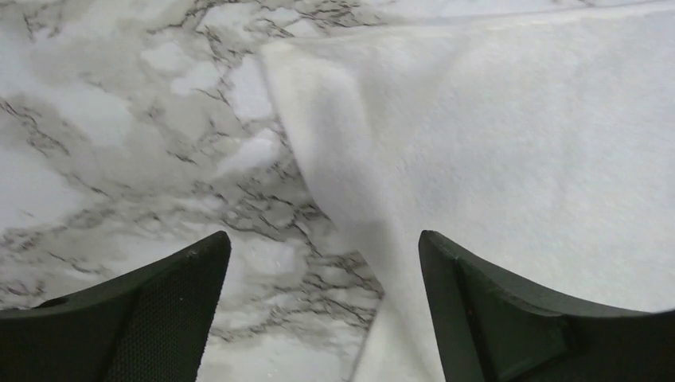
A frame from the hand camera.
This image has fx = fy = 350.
- is point (518, 291) nearer to camera compared to point (239, 28)
- Yes.
- Point (190, 239) is how far from point (28, 68)?
- About 12.5 cm.
- How far back from the lens is point (115, 176)?
- About 19.8 cm.
- Please report the distance between the lens and point (454, 70).
- About 19.6 cm.
- What's the distance from my viewpoint to point (190, 239)?
- About 20.7 cm.
- How far from point (115, 176) is point (224, 21)?
- About 10.7 cm.
- At what distance from the camera does point (28, 68) appear?
- About 18.4 cm.
